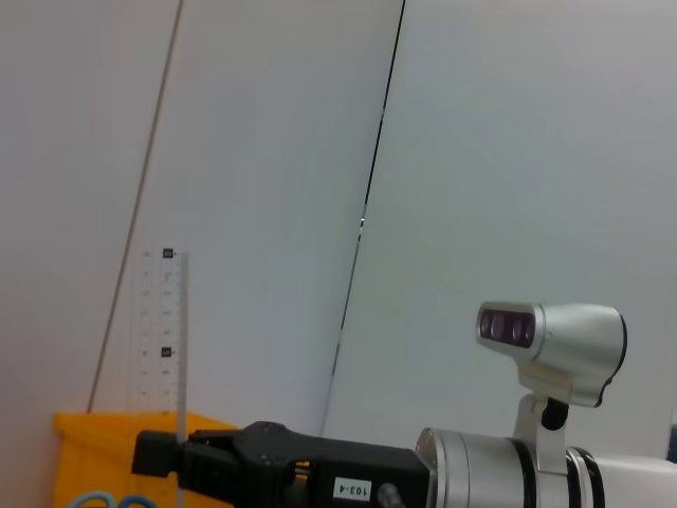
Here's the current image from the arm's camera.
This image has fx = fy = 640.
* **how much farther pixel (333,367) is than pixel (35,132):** 43.6 cm
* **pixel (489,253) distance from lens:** 80.3 cm
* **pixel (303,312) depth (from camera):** 78.5 cm
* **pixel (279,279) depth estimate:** 72.9 cm
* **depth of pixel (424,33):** 88.0 cm
